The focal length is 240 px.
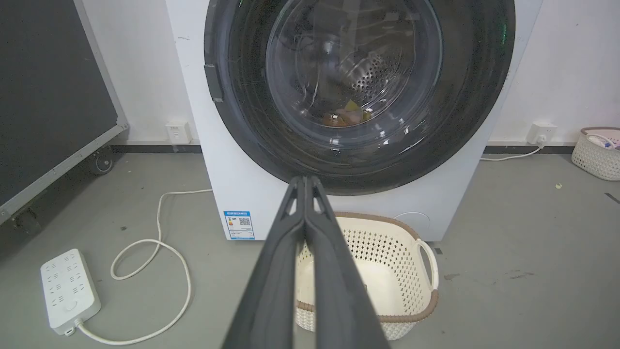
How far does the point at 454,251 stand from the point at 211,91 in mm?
749

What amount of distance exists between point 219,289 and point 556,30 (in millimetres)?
1457

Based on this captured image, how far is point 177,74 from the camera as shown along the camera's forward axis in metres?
0.965

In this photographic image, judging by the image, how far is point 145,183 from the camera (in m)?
0.964

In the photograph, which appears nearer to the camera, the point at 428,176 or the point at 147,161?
the point at 428,176

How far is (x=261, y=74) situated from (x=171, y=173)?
802 mm

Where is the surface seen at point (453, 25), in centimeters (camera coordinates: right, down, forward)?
(22.5, -22.3, 36.0)

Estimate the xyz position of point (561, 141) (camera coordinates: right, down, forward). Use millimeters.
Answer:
(1225, -132, 1094)

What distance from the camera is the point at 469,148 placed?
0.501 meters

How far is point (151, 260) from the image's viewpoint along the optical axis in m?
0.657

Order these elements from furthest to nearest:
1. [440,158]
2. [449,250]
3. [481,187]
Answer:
[481,187], [449,250], [440,158]

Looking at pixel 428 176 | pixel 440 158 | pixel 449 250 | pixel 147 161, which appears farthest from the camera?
pixel 147 161

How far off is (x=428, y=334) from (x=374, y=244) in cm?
21.9

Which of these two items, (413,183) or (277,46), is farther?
(413,183)

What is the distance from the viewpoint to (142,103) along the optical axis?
1.038 metres

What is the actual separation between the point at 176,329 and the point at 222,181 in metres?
0.343

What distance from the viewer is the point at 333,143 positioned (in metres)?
0.513

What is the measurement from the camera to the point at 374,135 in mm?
502

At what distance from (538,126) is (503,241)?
69.2 centimetres

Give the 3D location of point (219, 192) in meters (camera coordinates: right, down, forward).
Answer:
(-0.219, 0.058, 0.576)

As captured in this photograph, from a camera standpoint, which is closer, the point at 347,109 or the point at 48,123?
the point at 347,109

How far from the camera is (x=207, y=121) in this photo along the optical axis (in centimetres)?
47.4

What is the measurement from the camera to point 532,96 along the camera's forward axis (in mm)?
980
